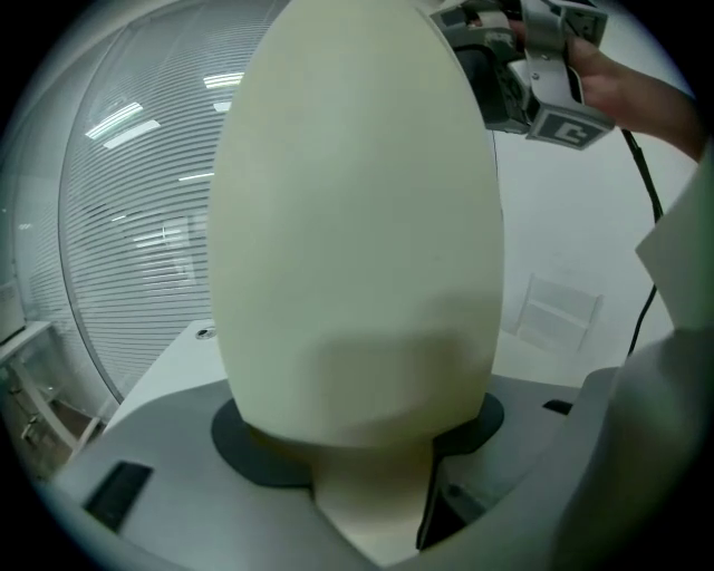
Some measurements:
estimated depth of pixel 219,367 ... 23.6 cm.
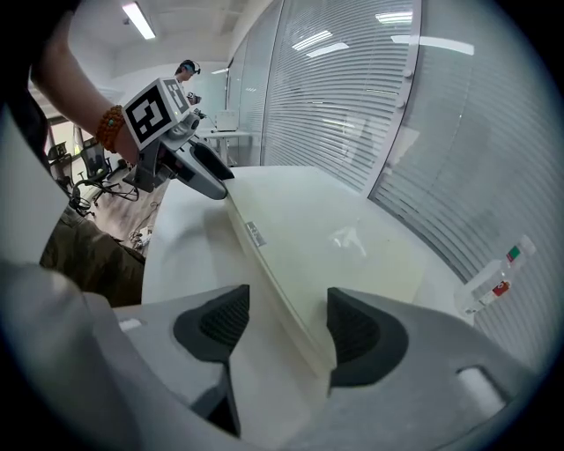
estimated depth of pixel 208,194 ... 19.9 cm.
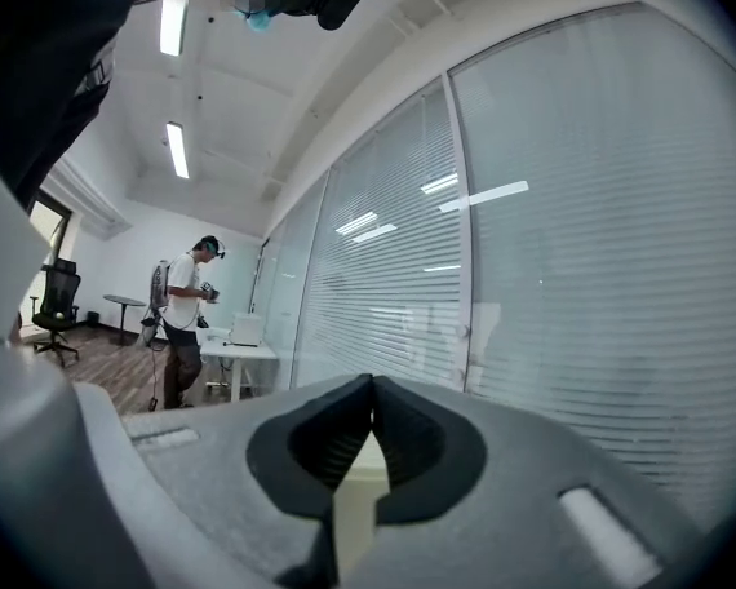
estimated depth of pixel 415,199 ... 67.0 cm.
